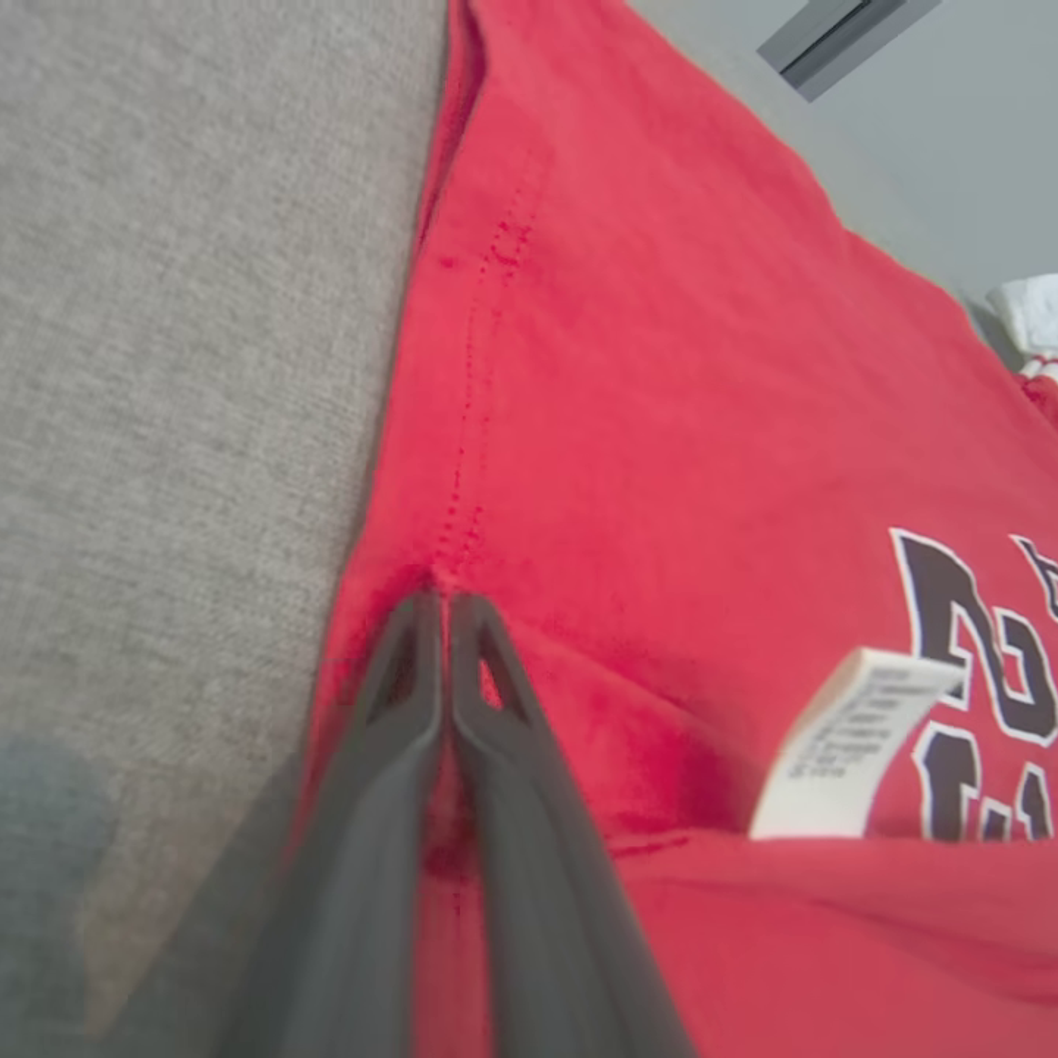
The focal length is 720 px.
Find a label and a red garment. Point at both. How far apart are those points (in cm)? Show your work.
Label: at (875, 700), depth ≈ 10.2 cm
Red garment: at (725, 457), depth ≈ 15.2 cm
Offset in the image plane ≈ 4.2 cm
Depth offset = 15.2 - 10.2 = 5.0 cm
Total distance = sqrt(offset in the image plane^2 + depth offset^2) = sqrt(4.2^2 + 5.0^2) = 6.5 cm
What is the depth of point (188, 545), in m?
0.089
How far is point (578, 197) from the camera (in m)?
0.143
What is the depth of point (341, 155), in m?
0.119
